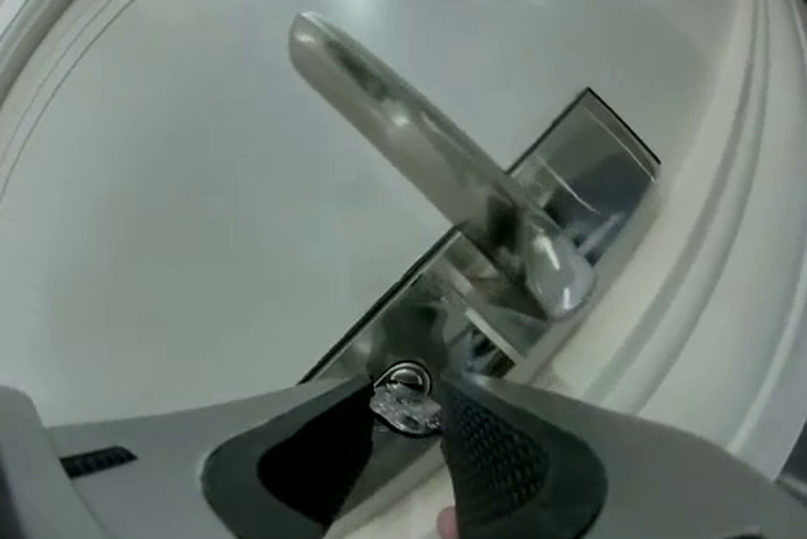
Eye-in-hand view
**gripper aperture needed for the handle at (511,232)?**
~0.8 in

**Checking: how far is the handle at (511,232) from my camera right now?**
~2.9 in

